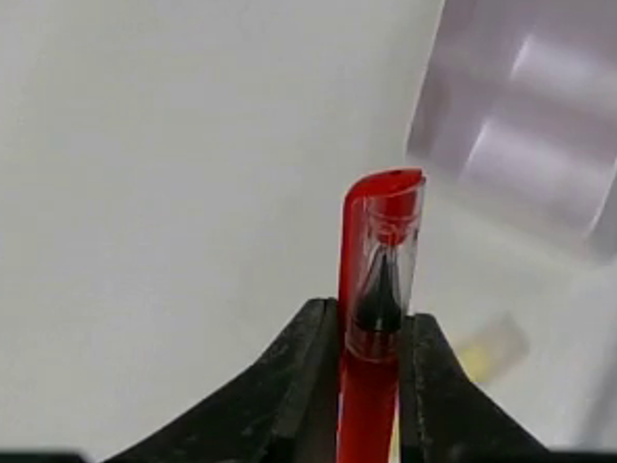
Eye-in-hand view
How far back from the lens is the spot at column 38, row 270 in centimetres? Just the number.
52.4
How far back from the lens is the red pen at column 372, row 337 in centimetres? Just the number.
13.8
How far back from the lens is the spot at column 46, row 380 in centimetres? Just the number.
50.1
